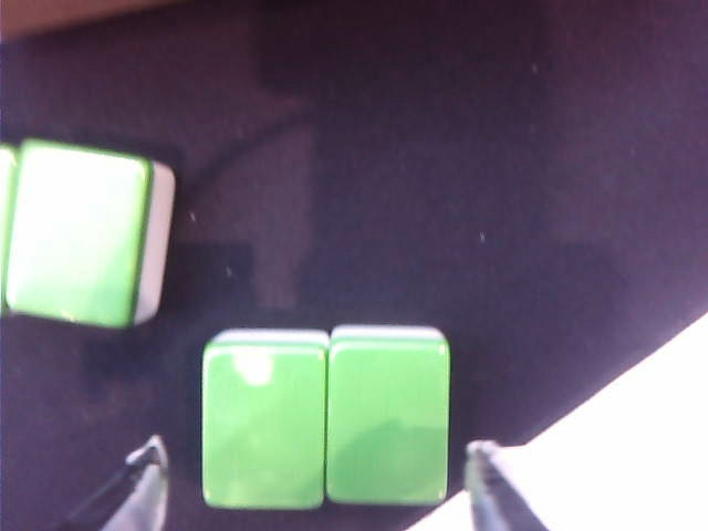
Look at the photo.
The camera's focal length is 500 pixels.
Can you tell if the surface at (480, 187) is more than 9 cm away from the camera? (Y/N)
Y
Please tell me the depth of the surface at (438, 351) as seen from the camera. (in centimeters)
13.3 cm
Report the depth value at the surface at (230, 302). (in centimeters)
15.4 cm
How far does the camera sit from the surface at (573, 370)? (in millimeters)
157 mm
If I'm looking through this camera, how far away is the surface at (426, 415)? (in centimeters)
13.4 cm
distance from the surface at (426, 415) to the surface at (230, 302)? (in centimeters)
6.7 cm
